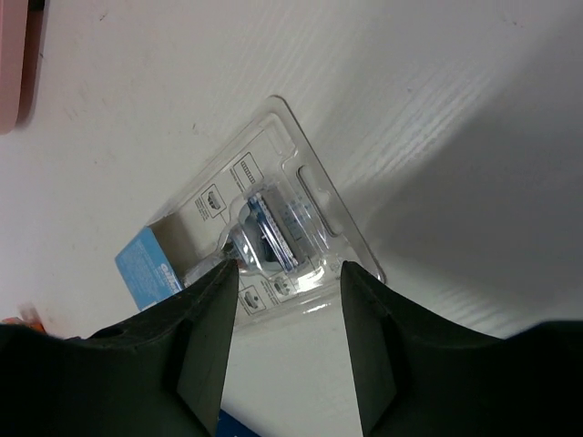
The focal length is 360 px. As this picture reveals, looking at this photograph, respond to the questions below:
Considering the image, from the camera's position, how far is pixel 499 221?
0.419 ft

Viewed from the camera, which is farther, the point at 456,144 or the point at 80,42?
the point at 80,42

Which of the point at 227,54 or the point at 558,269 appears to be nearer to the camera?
the point at 558,269

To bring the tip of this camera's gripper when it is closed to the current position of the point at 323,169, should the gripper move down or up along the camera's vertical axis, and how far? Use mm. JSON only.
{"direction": "up", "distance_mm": 40}

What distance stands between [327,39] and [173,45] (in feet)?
0.324

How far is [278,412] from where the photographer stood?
0.239 meters

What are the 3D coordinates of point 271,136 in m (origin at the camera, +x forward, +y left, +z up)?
(0.177, 0.009, 0.040)

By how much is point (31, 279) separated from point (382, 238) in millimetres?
528

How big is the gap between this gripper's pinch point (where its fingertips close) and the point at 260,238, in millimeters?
33

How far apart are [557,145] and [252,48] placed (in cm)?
13.0

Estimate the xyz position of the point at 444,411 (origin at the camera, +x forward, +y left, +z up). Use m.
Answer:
(0.054, -0.023, -0.029)

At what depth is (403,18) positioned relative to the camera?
12.7 centimetres

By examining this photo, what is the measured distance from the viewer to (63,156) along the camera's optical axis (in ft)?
1.053

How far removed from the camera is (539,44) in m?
0.108

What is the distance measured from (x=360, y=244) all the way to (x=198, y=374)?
0.317 feet

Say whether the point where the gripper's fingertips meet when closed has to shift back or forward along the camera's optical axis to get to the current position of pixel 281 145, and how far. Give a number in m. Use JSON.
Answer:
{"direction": "forward", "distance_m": 0.026}

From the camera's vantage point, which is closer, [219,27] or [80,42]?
[219,27]

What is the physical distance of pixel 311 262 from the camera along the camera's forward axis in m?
0.185

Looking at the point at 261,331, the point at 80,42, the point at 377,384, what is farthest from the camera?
the point at 80,42

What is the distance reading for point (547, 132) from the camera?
0.368ft

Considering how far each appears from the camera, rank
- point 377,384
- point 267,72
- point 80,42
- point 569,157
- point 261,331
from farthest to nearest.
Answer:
1. point 80,42
2. point 261,331
3. point 267,72
4. point 569,157
5. point 377,384

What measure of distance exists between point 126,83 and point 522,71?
0.223 meters

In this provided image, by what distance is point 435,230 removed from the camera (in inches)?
5.60

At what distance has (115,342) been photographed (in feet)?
0.212

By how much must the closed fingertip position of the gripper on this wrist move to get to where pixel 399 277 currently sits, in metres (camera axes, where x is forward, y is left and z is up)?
(0.008, -0.051, -0.008)

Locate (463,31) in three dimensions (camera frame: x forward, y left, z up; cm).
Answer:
(11.8, -5.8, 6.2)

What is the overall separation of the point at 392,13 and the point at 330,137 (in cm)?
5.2
